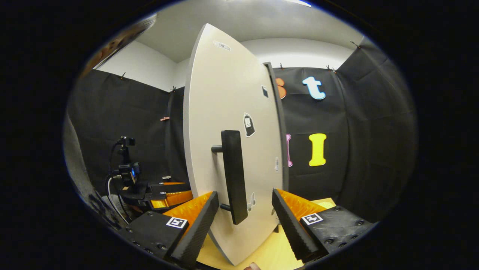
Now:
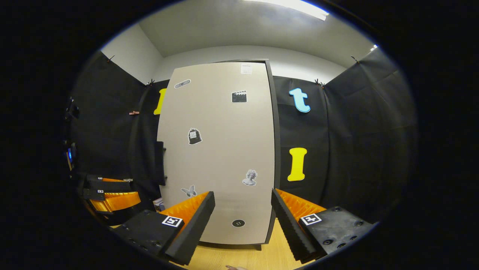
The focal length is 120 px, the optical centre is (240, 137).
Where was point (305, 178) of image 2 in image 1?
[326, 163]
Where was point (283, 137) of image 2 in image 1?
[302, 124]
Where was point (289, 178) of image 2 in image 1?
[310, 163]
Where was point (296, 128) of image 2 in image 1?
[314, 115]
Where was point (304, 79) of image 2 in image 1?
[315, 66]
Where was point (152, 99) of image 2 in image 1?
[178, 104]
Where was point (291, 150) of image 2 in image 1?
[310, 137]
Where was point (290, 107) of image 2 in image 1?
[305, 96]
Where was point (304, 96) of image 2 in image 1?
[318, 83]
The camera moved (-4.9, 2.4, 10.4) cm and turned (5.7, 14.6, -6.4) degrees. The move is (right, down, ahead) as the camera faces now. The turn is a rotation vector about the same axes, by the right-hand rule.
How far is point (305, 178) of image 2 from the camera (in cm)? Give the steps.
Same point in image 1: (326, 163)
Lens distortion: too large to triangulate
Estimated depth ≈ 76.1 cm
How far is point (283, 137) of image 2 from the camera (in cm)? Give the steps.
Same point in image 1: (302, 124)
Lens distortion: too large to triangulate
Estimated depth ≈ 81.2 cm
